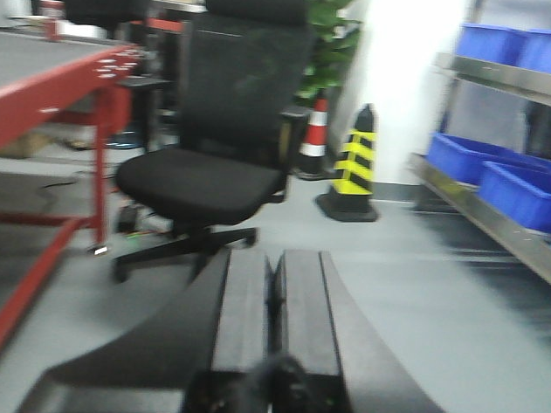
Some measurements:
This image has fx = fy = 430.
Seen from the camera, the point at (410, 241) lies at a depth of 2.3 metres.
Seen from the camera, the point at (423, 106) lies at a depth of 2.5 metres.
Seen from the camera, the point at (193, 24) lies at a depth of 1.6 metres.
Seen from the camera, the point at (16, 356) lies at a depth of 1.2 metres.
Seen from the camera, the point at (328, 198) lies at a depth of 2.5 metres.
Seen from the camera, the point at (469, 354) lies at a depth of 1.5 metres.
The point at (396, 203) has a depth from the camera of 2.7 metres.
